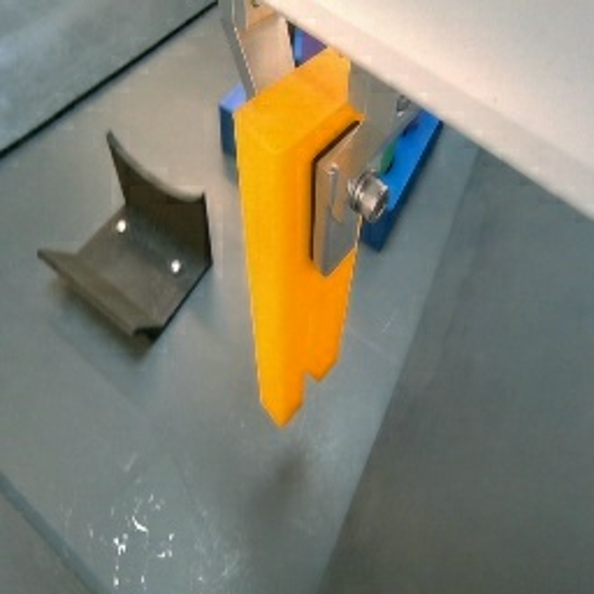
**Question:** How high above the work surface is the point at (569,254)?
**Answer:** 10.2 centimetres

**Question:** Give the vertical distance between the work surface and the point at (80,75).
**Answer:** 1.9 centimetres

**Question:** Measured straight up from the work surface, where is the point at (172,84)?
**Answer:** 0.0 centimetres

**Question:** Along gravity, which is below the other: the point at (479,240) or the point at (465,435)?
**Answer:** the point at (479,240)

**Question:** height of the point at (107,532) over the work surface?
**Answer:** 0.0 centimetres

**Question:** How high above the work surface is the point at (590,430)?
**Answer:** 12.0 centimetres

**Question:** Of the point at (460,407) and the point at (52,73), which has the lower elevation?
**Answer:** the point at (52,73)

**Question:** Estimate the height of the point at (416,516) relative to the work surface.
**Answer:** 5.2 centimetres

